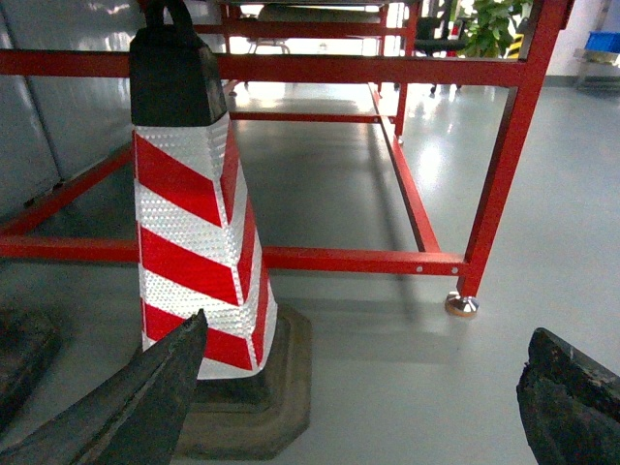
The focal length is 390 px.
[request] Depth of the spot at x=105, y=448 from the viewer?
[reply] ~62 mm
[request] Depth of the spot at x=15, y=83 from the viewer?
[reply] ~1184 mm
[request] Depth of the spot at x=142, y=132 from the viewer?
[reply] ~486 mm
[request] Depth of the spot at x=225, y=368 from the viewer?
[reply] ~644 mm
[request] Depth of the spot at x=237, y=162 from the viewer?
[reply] ~595 mm
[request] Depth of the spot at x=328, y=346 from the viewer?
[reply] ~860 mm
